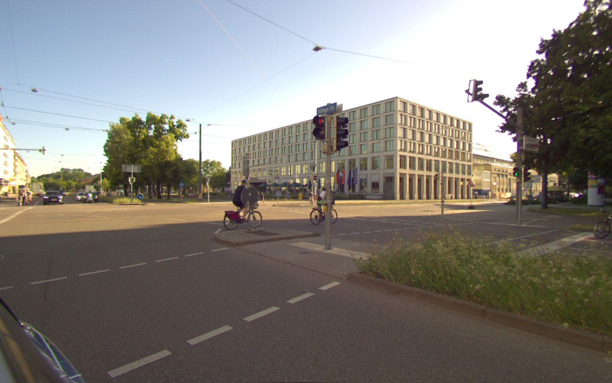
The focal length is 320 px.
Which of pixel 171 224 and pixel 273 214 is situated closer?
pixel 171 224

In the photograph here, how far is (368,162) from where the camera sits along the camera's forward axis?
255 feet

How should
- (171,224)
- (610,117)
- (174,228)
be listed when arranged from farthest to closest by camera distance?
1. (610,117)
2. (171,224)
3. (174,228)

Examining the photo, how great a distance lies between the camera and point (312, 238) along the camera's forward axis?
9.79 meters

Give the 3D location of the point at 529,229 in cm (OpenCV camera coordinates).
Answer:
(1080, 181, 1506)

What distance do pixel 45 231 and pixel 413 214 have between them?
905 inches

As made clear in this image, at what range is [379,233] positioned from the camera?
1192 centimetres

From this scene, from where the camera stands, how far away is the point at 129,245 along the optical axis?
881 cm

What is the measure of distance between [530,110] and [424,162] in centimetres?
5744

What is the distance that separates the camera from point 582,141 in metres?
18.2

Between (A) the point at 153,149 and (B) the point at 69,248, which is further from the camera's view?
(A) the point at 153,149

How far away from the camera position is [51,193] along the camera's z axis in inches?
1557

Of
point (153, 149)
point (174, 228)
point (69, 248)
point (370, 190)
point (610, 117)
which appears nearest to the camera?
point (69, 248)

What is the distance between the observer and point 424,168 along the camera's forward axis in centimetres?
7922

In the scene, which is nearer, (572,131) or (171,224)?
(171,224)

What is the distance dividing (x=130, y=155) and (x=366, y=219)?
58.2 metres

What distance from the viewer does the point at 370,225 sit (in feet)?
50.4

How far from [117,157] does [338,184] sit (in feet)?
179

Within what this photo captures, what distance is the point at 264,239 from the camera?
29.2 ft

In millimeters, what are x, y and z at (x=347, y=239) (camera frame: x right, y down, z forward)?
(1440, 1468, 9836)

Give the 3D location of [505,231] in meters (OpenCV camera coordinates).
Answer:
(8.88, 1.73, 13.87)

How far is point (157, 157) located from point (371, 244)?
2119 inches

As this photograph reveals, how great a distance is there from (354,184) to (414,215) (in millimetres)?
48866
